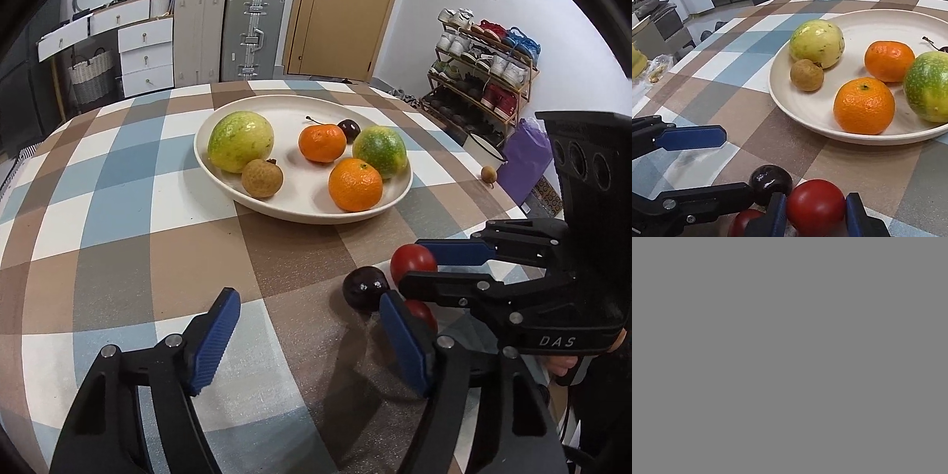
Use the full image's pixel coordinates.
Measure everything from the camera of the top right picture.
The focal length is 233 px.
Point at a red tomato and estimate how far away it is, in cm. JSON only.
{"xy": [816, 208], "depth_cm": 11.5}
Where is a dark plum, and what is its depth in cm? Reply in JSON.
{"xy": [771, 180], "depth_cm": 14.8}
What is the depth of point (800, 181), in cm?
16.8
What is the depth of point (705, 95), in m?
0.283
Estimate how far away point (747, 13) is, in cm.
48.7
